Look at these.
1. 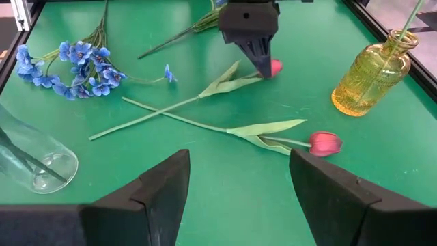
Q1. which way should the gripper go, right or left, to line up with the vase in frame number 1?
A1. left

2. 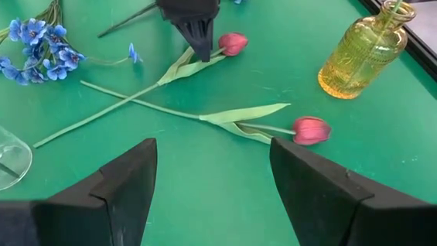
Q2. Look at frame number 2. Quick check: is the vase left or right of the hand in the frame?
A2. right

